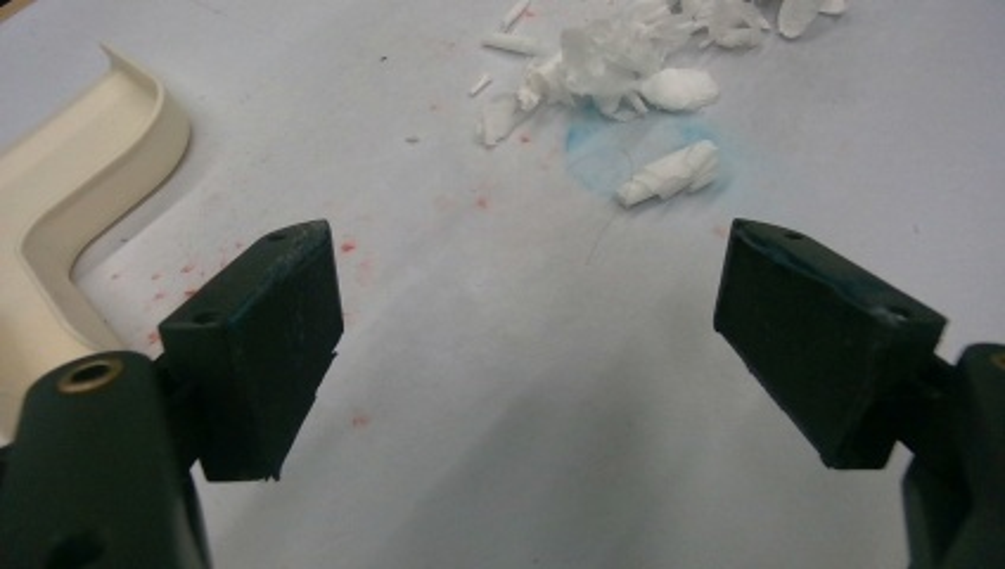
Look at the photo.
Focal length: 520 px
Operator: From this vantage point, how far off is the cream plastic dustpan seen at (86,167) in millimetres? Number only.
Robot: 215
